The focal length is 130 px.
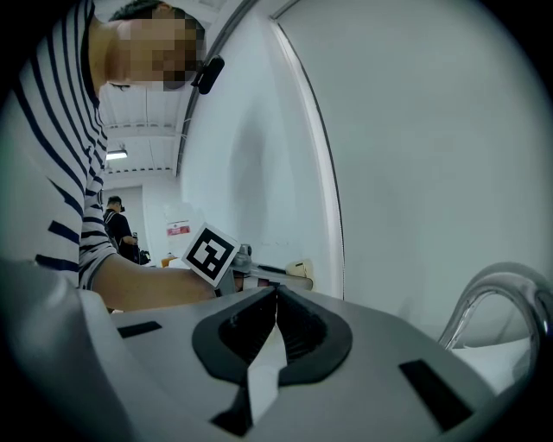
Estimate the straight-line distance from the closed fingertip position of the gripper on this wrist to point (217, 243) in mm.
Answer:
93

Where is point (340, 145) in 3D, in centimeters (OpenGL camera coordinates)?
(18.0, 21.3, -31.5)

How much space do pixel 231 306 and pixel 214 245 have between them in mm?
107

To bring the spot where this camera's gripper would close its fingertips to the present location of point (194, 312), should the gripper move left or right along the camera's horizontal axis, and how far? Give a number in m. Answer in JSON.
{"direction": "left", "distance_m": 0.043}

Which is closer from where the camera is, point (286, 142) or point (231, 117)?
point (286, 142)

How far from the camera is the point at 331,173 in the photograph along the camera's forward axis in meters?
0.347

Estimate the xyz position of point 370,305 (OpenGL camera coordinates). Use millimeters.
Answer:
(268, -242, -288)

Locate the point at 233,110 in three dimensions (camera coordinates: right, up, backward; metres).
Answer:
(-0.175, 0.455, -0.425)

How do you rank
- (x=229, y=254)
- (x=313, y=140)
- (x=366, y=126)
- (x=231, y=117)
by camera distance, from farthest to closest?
(x=231, y=117), (x=313, y=140), (x=366, y=126), (x=229, y=254)

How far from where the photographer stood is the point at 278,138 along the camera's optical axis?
0.894 ft

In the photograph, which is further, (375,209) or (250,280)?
(375,209)

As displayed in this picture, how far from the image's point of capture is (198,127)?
0.976 m

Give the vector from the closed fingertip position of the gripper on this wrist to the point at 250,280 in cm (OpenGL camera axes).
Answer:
(-3.0, -3.0, -6.3)

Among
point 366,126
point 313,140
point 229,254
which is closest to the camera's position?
point 229,254

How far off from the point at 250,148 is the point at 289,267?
34.8cm

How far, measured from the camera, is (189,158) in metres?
1.400

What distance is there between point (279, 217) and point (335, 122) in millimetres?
328

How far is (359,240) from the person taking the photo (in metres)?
0.313

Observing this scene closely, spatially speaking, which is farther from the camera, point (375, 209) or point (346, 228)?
point (346, 228)

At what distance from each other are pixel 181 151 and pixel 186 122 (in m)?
0.914

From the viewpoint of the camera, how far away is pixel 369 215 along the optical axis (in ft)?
0.946

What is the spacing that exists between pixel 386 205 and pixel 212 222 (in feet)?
2.638

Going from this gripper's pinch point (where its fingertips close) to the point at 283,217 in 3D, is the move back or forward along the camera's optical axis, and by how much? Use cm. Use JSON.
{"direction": "forward", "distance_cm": 18.8}

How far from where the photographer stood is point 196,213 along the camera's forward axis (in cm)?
101.0

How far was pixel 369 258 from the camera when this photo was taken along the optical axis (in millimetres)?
294

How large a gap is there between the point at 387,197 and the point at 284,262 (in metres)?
0.296

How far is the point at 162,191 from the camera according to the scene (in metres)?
2.786
